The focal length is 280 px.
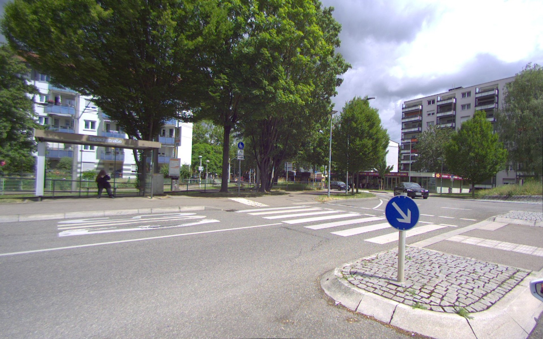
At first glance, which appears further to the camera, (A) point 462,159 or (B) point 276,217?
(A) point 462,159

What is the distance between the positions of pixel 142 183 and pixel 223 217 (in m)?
6.55

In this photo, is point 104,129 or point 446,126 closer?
point 104,129

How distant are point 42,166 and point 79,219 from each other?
13.0ft

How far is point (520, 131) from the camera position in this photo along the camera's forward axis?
133 ft

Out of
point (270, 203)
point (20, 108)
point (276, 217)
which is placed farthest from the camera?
point (20, 108)

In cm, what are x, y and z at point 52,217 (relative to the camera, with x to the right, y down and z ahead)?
(-633, 126, 797)

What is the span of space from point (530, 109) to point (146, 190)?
48.5 metres

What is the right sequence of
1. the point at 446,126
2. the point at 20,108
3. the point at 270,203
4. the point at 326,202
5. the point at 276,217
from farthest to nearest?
the point at 446,126 > the point at 20,108 > the point at 326,202 > the point at 270,203 > the point at 276,217

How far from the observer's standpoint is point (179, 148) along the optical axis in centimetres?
4206

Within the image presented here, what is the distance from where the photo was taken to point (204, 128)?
55581 mm

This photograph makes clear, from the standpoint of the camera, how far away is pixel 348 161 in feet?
68.9

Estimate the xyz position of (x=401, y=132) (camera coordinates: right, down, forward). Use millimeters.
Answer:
(36229, -10559, 78917)

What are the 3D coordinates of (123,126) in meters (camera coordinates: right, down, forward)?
(-7.12, -2.03, 13.18)

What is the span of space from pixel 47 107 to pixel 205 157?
23.2m

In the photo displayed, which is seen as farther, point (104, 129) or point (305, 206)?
point (104, 129)

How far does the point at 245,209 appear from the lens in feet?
36.9

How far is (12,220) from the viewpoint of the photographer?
24.2ft

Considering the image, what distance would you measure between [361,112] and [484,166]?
24.4 meters

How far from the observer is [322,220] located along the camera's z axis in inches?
348

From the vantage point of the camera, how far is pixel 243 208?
11.2m

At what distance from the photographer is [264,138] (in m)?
23.1

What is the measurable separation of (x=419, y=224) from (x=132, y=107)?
1219 cm
